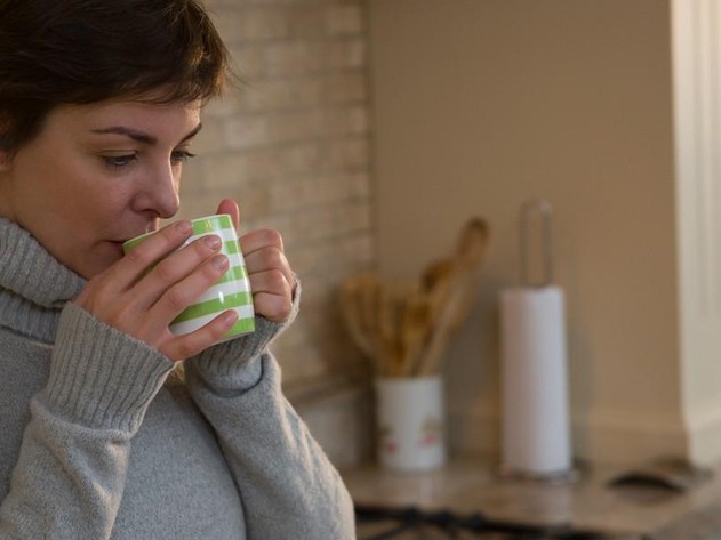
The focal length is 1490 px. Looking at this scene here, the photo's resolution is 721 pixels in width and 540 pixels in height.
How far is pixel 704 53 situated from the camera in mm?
2476

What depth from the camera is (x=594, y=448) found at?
8.36 feet

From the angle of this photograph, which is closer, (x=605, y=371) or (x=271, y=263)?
(x=271, y=263)

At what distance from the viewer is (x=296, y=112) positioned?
2557mm

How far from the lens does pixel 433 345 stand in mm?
2563

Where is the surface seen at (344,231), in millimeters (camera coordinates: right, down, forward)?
(-29, -70, 2691)

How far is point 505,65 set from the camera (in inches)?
101

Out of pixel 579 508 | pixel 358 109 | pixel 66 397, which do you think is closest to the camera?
pixel 66 397

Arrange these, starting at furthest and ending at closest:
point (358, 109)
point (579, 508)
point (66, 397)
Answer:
point (358, 109) > point (579, 508) > point (66, 397)

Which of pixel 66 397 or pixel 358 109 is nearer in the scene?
pixel 66 397

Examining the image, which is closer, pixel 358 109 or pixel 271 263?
pixel 271 263

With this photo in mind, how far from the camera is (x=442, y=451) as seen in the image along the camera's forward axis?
2.60 m

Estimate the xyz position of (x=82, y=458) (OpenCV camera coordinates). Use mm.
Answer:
(-197, 134, 1052)

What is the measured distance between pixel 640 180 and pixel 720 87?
229 mm

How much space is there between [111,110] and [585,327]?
5.14ft

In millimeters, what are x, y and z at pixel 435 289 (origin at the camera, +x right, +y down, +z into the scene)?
(128, 33, 2549)

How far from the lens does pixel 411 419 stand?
8.38 feet

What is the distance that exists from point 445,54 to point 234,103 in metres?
0.43

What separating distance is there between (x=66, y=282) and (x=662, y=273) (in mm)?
1464

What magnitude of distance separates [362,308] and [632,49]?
2.05ft

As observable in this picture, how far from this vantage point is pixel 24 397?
115 centimetres

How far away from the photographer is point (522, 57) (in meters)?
2.55

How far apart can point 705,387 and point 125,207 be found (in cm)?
159
